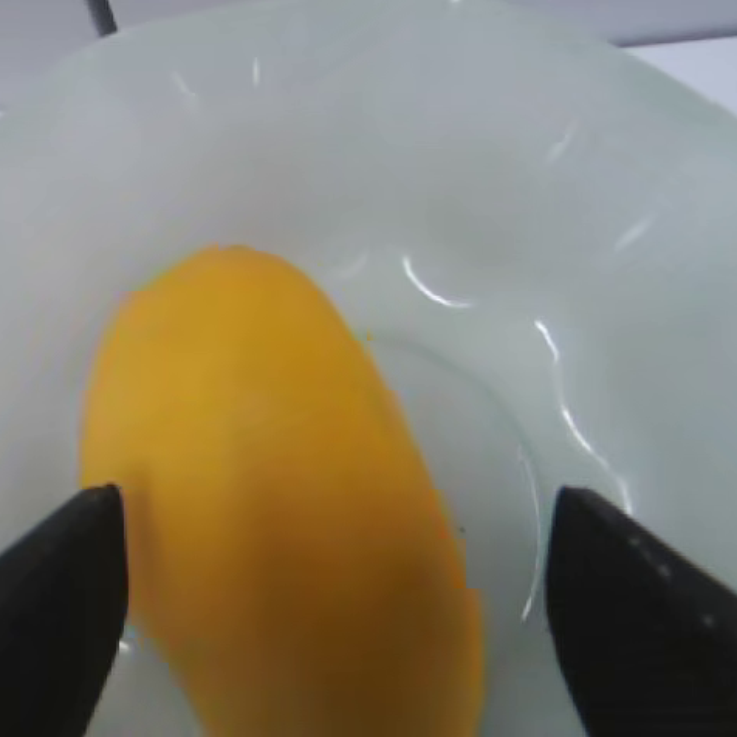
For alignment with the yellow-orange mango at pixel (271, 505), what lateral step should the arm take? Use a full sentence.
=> Seen from the wrist camera, the yellow-orange mango at pixel (271, 505) is offset from the fingertips by 0.010m to the left.
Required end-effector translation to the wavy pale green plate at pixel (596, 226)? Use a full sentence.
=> The hand-frame displacement from the fingertips to the wavy pale green plate at pixel (596, 226) is 0.057m to the right, 0.039m up and 0.064m forward.
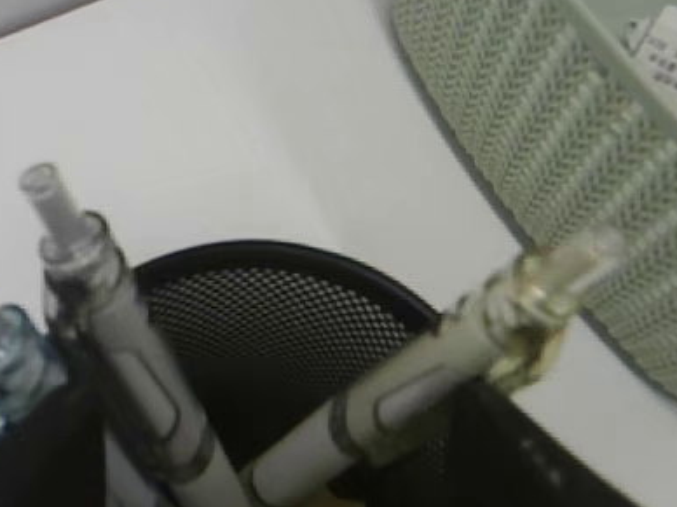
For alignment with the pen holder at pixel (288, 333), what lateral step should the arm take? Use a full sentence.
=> Seen from the wrist camera, the pen holder at pixel (288, 333) is offset from the fingertips by 0.004m to the right.
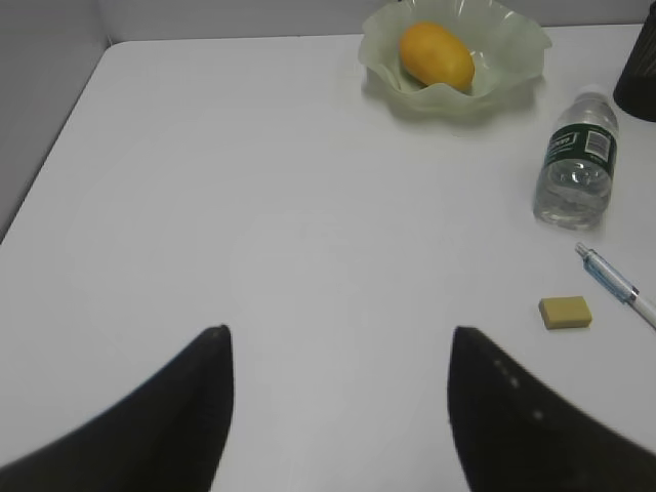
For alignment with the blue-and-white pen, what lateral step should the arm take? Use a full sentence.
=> Seen from the wrist camera, the blue-and-white pen is offset from the fingertips by 0.223m to the right.
